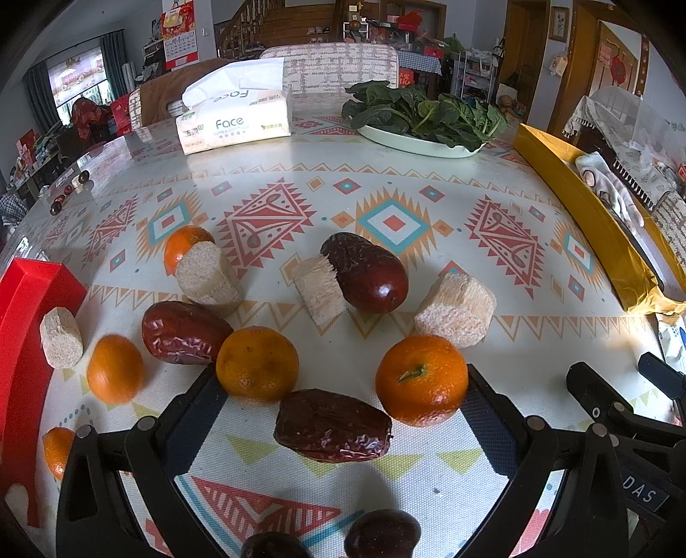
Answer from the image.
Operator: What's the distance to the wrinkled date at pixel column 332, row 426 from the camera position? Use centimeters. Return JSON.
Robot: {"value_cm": 8.0}
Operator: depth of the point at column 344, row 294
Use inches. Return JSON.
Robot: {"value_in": 4.7}
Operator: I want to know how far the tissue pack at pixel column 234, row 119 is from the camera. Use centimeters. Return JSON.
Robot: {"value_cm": 23.9}
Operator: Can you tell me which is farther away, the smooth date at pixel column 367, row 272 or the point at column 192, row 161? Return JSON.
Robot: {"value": "point at column 192, row 161"}
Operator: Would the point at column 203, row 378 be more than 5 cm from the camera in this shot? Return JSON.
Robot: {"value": true}
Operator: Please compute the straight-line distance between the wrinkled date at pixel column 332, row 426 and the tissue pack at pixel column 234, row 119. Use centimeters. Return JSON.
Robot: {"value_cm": 31.2}
